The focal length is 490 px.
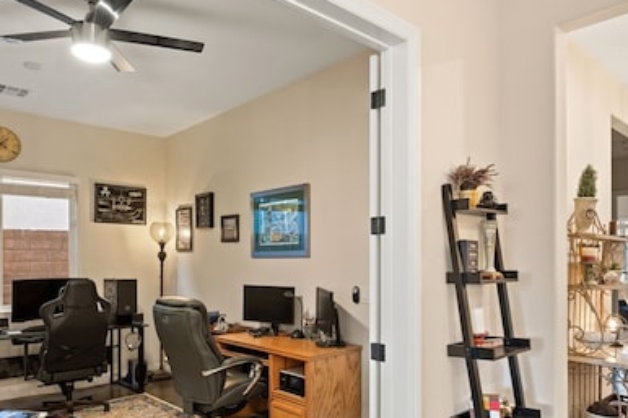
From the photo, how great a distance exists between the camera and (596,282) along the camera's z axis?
3.76 meters

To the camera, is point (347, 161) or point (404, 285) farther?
point (347, 161)

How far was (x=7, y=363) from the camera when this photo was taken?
16.1 feet

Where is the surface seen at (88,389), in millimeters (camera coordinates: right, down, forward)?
(-2470, 1988, 5297)

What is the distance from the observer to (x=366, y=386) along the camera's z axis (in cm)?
357

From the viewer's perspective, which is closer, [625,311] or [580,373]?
[580,373]

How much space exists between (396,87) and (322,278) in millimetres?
2057

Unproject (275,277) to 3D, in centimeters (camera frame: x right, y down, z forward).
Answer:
(-35, 65, 457)

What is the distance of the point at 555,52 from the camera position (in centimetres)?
275

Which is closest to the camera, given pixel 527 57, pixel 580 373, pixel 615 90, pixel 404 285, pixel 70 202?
pixel 404 285

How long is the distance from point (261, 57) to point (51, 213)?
123 inches

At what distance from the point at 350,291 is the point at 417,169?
1.69 m

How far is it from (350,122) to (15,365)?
4141mm

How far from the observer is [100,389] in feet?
17.2

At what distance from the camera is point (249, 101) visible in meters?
5.10

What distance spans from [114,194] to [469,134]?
4.56 metres

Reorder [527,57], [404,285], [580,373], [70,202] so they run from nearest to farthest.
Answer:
[404,285] < [527,57] < [580,373] < [70,202]

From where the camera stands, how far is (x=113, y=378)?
17.8 feet

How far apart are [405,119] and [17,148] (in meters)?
4.61

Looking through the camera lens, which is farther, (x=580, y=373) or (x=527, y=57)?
(x=580, y=373)

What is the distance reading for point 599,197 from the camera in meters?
4.04

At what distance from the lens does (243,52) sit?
3952 millimetres

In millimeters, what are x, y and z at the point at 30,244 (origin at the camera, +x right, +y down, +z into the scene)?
(-3035, 398, 5344)
